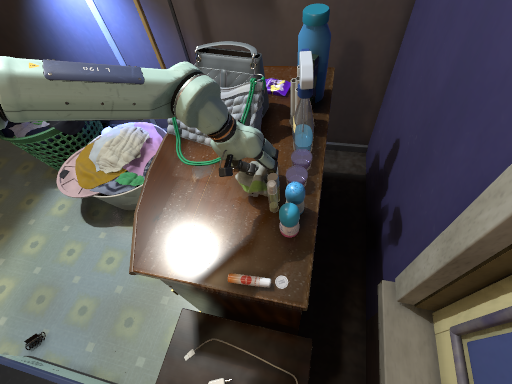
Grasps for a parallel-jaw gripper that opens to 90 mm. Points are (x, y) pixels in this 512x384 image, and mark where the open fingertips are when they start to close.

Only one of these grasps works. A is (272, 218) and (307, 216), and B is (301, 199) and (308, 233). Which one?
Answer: A

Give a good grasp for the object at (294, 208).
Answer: [[274, 217], [304, 217]]

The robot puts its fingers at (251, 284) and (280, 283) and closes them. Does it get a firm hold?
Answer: No

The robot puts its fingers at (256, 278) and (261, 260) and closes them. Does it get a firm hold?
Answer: No

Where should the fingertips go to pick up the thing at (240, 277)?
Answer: [[247, 291], [251, 272]]

